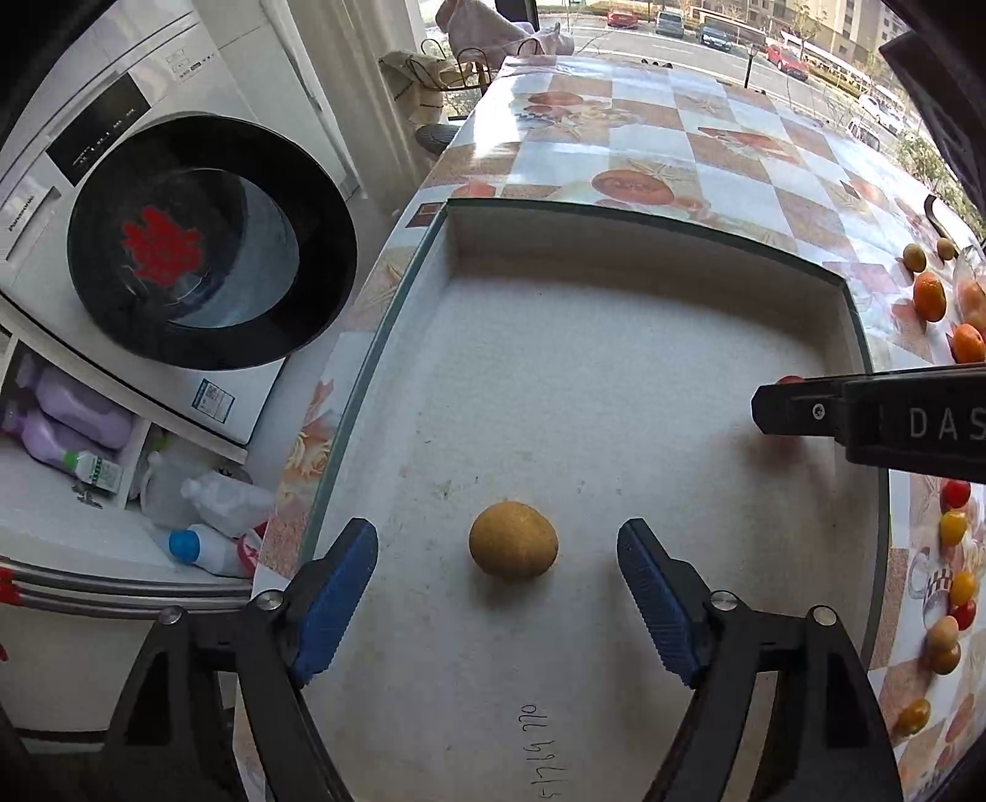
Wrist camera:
For my lab report, what is the width of the round yellow-brown fruit @ [511, 541]? Don't use digits.
=> three centimetres
Estimate the camera's range to the tray @ [577, 363]. Don't use digits.
=> sixteen centimetres
